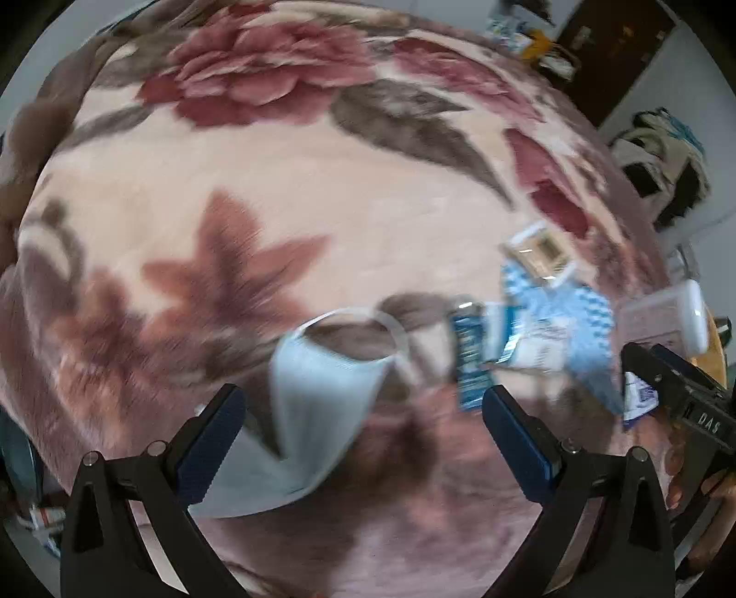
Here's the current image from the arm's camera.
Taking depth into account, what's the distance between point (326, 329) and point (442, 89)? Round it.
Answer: About 51 centimetres.
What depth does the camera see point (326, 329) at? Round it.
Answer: About 21 centimetres.
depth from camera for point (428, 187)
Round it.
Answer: About 27 centimetres.
